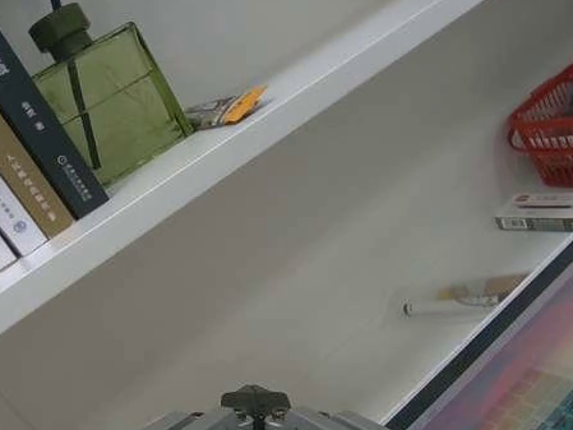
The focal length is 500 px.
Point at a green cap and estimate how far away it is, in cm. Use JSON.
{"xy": [60, 35], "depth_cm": 34.8}
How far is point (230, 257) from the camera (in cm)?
57.0
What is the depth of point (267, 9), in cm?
53.9
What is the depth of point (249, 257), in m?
0.581
